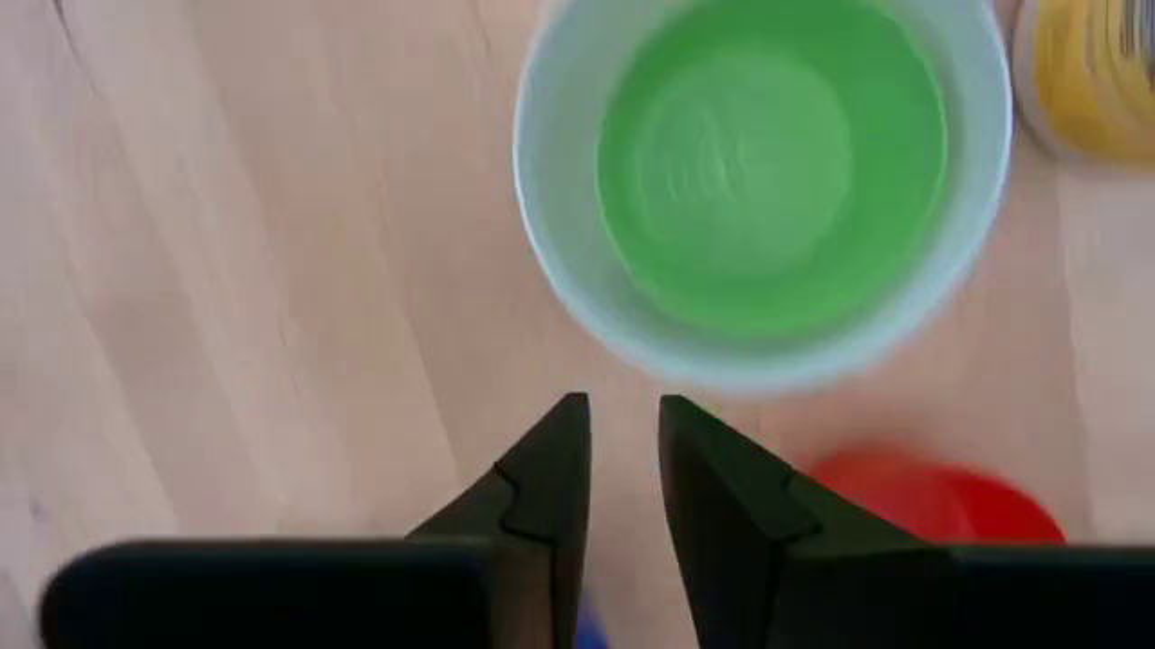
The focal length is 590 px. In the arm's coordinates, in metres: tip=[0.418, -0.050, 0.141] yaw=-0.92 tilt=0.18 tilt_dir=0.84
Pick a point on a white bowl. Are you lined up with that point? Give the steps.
White bowl: at (578, 271)
Where the gripper would land: (619, 335)
Error right in the image ≈ -0.014 m
Error up in the image ≈ 0.022 m
Image right, in the arm's axes = (cos(yaw), sin(yaw)) = (cos(-0.92), sin(-0.92)) = (0.606, -0.796)
Image up, in the arm's axes = (-sin(yaw), cos(yaw)) = (0.796, 0.606)
Move = error right × image right + error up × image up = -0.014 × (0.606, -0.796) + 0.022 × (0.796, 0.606) = (0.009, 0.024) m
New position = tip + move = (0.418, -0.050) + (0.009, 0.024) = (0.427, -0.026) m
Length of the move = √(0.009² + 0.024²) = 0.026 m
Lined up (within 0.02 m)? 0.026 ≥ 0.02, so no
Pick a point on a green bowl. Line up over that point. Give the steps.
Green bowl: at (773, 161)
Where the gripper would land: (619, 335)
Error right in the image ≈ 0.062 m
Error up in the image ≈ 0.062 m
Image right, in the arm's axes = (cos(yaw), sin(yaw)) = (cos(-0.92), sin(-0.92)) = (0.606, -0.796)
Image up, in the arm's axes = (-sin(yaw), cos(yaw)) = (0.796, 0.606)
Move = error right × image right + error up × image up = 0.062 × (0.606, -0.796) + 0.062 × (0.796, 0.606) = (0.087, -0.012) m
New position = tip + move = (0.418, -0.050) + (0.087, -0.012) = (0.505, -0.062) m
Length of the move = √(0.087² + (-0.012)²) = 0.088 m
Already lined up (within 0.02 m)? 0.088 ≥ 0.02, so no
